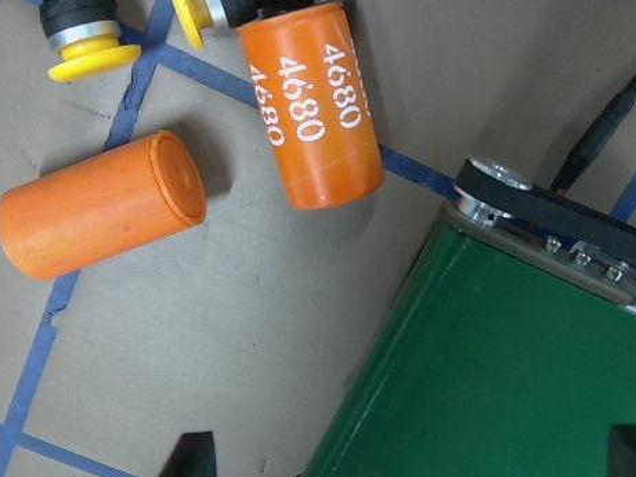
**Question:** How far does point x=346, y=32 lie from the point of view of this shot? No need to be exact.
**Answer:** 10 in or so.

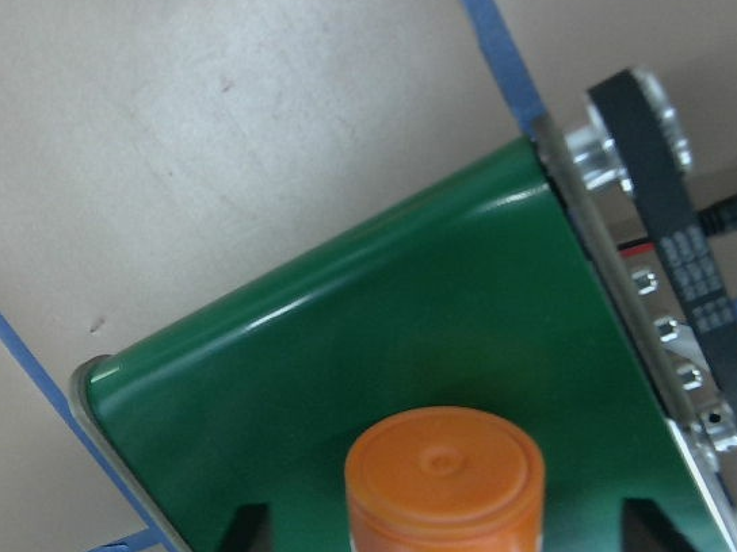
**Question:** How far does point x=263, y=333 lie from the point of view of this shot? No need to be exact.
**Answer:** 7 in or so.

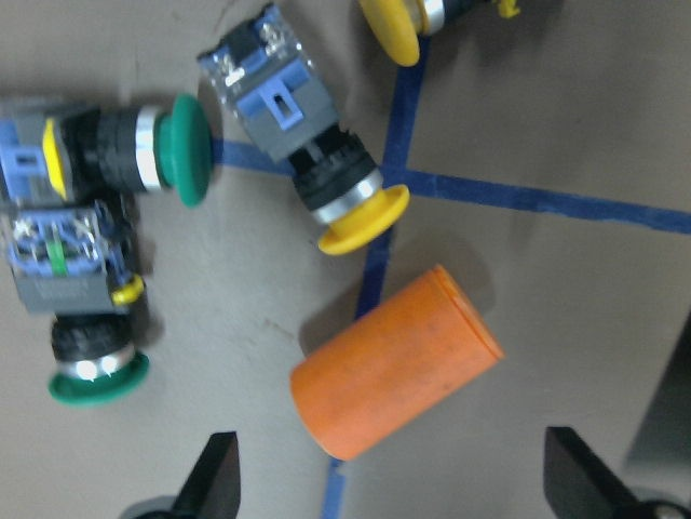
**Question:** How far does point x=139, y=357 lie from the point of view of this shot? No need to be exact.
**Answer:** 9 in or so.

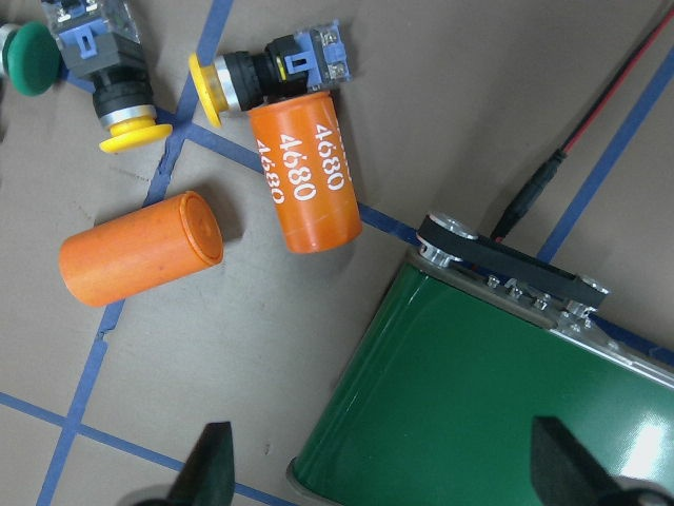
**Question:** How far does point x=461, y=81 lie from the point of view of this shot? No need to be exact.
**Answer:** 11 in or so.

